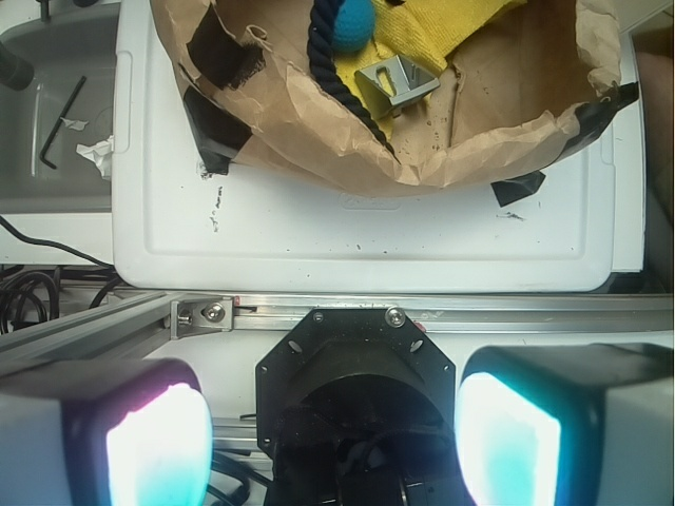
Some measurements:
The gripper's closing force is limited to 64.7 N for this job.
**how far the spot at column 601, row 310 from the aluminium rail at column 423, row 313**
around 14.7 cm

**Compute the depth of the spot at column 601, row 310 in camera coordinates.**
around 26.3 cm

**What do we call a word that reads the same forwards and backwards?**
A word that reads the same both ways is called a palindrome.

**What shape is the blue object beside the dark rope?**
The blue object is round, like a ball.

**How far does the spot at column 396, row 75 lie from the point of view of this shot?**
around 23.7 cm

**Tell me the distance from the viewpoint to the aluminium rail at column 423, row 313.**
around 26.3 cm

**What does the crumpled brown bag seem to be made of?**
Paper

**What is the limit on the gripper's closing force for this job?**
The closing force is limited to 64.7 N.

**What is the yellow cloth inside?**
The yellow cloth is inside an open brown bag.

